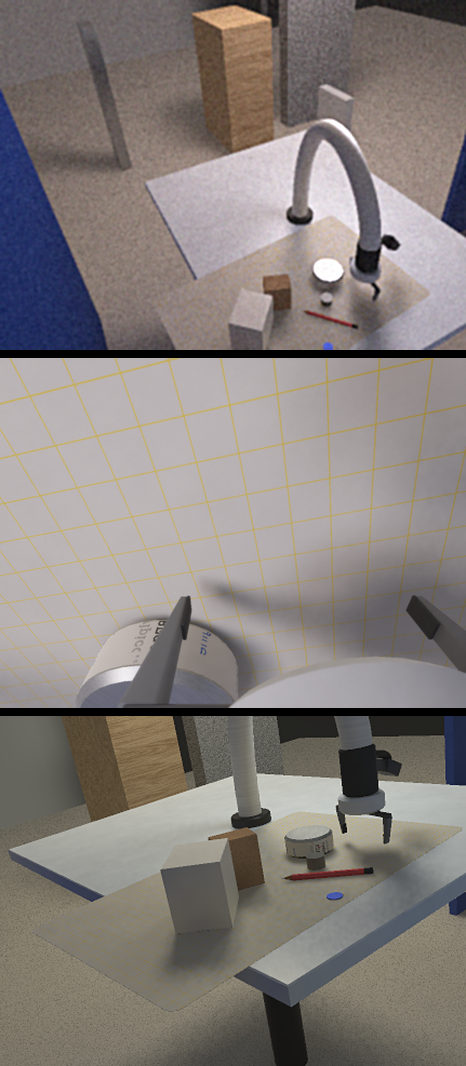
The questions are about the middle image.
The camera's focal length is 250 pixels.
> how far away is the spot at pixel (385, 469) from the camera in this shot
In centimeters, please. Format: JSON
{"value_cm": 10.4}
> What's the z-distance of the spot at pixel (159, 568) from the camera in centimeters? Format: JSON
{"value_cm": 12.8}
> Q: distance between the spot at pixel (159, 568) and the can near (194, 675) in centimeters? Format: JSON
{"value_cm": 5.3}
